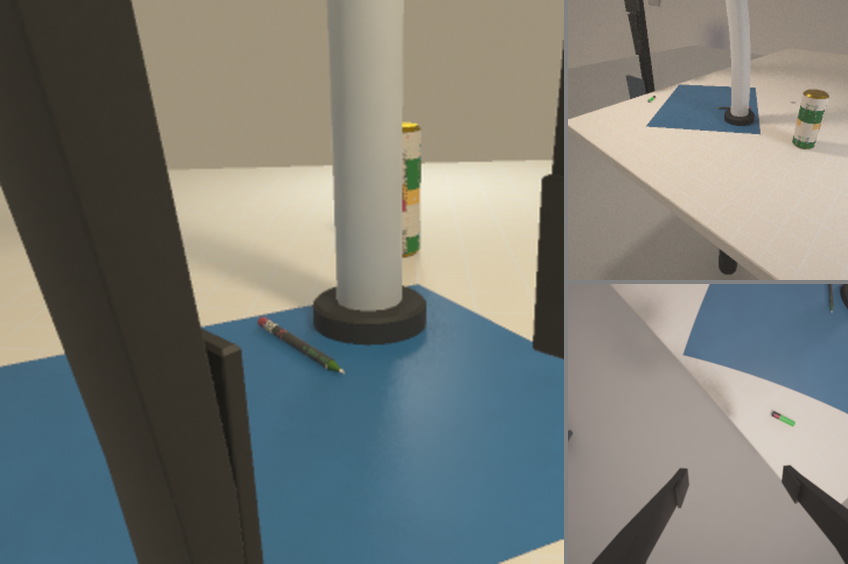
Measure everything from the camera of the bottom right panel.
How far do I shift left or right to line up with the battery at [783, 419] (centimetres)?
8.8 centimeters to the right.
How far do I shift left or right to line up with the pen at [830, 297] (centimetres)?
20.5 centimeters to the right.
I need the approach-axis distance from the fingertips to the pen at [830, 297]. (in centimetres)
Approx. 14.6 centimeters.
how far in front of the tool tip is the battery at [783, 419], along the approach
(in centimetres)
Approx. 14.0 centimeters.
